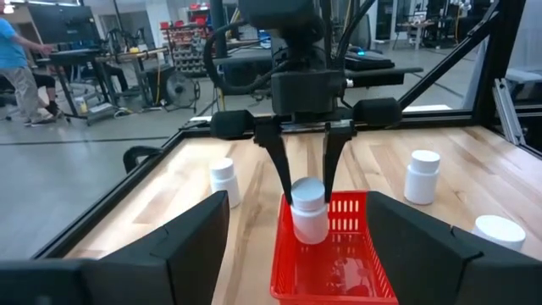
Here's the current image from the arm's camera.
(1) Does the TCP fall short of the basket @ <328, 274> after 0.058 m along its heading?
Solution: Yes.
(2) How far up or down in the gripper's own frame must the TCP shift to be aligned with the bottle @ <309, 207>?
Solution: The gripper's vertical error to the bottle @ <309, 207>, expressed in its own frame, is 0.087 m down.
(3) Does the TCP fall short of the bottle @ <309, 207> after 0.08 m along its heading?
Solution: Yes.
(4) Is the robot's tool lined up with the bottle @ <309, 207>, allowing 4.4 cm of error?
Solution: No.
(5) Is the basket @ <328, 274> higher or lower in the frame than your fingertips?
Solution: In the frame, the basket @ <328, 274> appears lower than the fingertips.
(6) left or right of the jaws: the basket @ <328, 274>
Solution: To reach the basket @ <328, 274>, the hand has to go right.
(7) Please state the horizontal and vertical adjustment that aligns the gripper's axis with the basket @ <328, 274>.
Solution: The sideways and vertical offset from the gripper's axis to the basket @ <328, 274> is 0.048 m right and 0.166 m down.
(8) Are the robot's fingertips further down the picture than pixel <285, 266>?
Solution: No.
